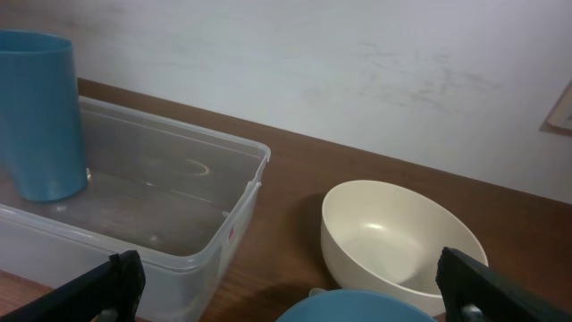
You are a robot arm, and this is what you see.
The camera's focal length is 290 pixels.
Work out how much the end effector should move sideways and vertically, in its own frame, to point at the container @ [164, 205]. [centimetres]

15.2cm to the left / 13.2cm down

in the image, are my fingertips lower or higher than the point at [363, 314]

higher

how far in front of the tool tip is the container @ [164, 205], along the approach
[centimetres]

23.5cm

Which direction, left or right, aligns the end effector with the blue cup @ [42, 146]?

left

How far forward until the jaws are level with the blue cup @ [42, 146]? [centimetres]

19.8cm

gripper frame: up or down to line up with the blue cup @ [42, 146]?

down

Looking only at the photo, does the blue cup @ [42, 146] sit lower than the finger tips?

no

